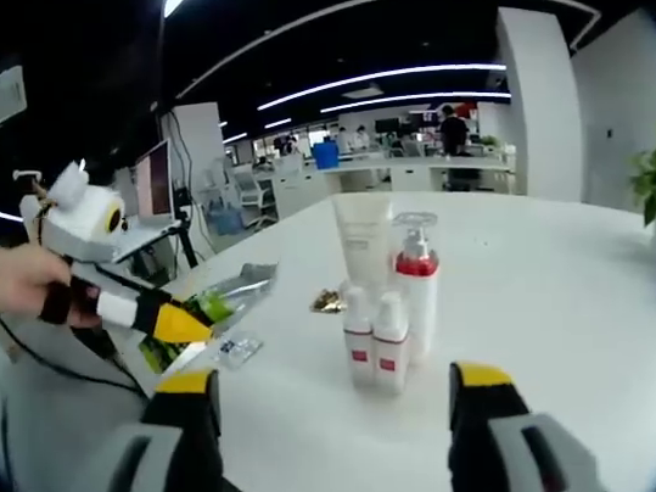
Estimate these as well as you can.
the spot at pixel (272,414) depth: 22.0 cm.
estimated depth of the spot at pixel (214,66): 275.1 cm.
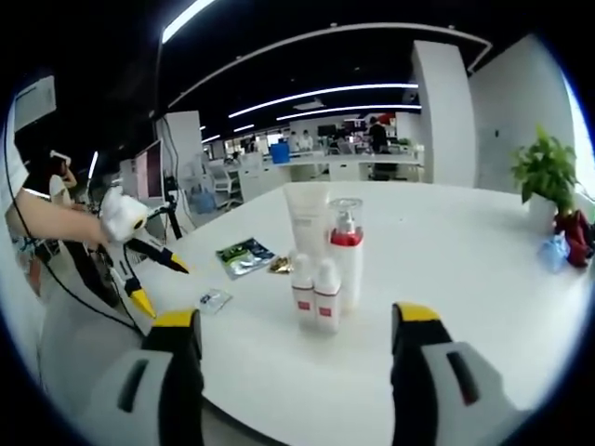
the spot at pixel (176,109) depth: 350.6 cm.
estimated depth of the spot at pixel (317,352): 20.8 cm.
